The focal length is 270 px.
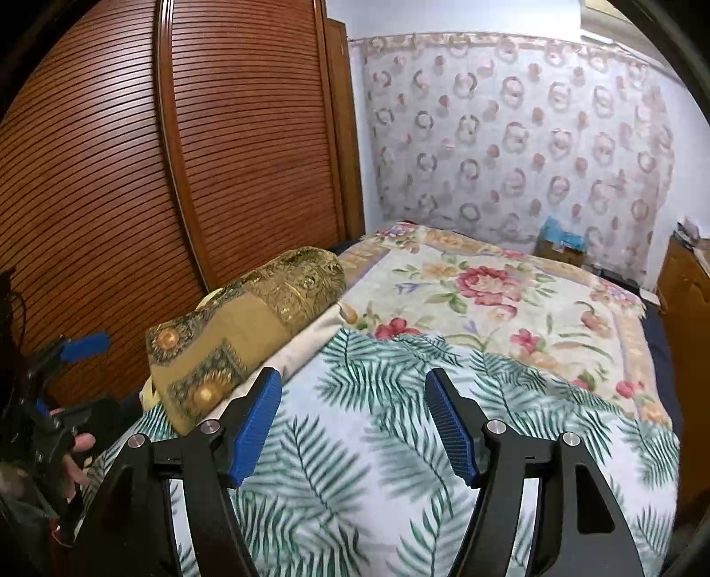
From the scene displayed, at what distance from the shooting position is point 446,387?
0.100 metres

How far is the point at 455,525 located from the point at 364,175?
222.4 cm

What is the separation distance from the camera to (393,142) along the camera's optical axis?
5.819 feet

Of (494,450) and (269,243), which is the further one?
(269,243)

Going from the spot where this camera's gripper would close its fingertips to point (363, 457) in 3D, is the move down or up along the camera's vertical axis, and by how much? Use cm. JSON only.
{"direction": "down", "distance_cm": 11.0}

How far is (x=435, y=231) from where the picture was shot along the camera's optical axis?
1.283 m

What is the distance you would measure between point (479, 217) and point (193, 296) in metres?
1.767

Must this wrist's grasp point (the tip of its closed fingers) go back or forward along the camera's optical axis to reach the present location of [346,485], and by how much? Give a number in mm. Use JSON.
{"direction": "forward", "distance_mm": 85}

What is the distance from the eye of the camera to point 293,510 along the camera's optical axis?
194mm

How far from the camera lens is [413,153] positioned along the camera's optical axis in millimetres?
1746

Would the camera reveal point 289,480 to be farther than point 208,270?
No

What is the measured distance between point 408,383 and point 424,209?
73.96 inches

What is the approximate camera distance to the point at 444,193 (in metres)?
1.776

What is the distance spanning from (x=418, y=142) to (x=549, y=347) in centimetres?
162.7

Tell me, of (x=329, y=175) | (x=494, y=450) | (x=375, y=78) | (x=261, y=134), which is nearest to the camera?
(x=494, y=450)

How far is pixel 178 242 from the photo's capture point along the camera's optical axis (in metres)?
0.701

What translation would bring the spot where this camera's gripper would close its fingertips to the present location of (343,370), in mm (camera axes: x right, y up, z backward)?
(-12, -43, -201)

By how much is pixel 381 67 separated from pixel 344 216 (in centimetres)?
132.4

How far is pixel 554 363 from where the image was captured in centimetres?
59.5

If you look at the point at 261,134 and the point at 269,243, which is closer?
the point at 261,134

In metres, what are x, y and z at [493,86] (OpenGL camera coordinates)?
(0.881, 1.358, -1.164)

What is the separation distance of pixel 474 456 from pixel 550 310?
0.955m

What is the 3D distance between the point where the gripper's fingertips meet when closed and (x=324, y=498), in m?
0.158

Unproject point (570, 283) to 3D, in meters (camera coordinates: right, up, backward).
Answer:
(0.897, 0.085, -0.883)

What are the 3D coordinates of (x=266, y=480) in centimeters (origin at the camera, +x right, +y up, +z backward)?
(-8.1, -16.8, -21.9)

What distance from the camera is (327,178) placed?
111.0cm

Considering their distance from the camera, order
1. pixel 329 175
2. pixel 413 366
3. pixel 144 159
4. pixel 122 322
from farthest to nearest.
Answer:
pixel 329 175
pixel 122 322
pixel 144 159
pixel 413 366
